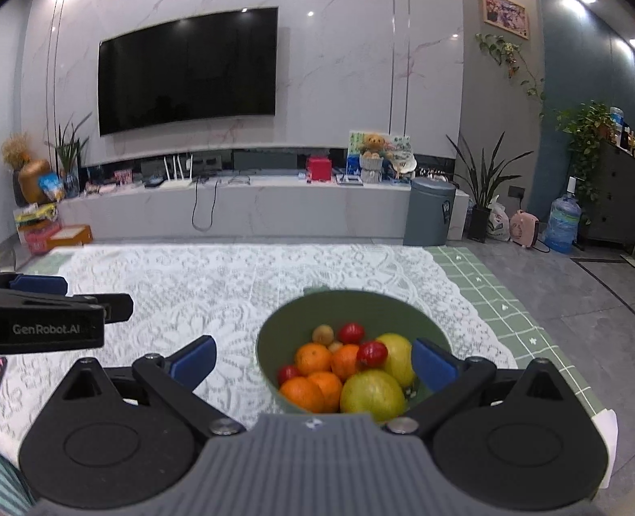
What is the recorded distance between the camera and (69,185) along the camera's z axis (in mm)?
1600

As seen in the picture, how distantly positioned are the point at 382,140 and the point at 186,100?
48.29 inches

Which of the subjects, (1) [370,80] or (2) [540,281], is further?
(1) [370,80]

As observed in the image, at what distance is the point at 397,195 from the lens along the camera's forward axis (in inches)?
66.81

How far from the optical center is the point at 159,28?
127.6 centimetres

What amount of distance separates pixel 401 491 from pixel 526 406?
0.041m

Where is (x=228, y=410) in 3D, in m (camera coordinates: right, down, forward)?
(-0.098, 0.168, 0.295)

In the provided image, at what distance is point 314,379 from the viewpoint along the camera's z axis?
29.3 cm

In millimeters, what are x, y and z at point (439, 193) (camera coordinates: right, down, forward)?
(622, -331, 1433)

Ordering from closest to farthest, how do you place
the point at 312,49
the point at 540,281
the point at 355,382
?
1. the point at 355,382
2. the point at 540,281
3. the point at 312,49

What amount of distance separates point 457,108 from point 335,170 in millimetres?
952

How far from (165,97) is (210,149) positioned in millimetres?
465

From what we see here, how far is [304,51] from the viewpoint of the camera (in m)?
1.524

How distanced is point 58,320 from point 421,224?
1618 mm

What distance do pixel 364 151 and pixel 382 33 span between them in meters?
0.817

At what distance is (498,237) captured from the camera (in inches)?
73.24

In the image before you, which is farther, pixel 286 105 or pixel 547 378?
pixel 286 105

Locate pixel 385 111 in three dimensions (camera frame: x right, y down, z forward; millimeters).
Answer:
(423, -923, 1713)

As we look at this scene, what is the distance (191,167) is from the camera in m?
1.745

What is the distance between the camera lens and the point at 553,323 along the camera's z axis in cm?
106.2

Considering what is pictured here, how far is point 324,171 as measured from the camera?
5.722 feet

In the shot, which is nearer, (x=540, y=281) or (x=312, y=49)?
(x=540, y=281)

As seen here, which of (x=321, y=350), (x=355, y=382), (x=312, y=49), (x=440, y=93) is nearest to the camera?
(x=355, y=382)
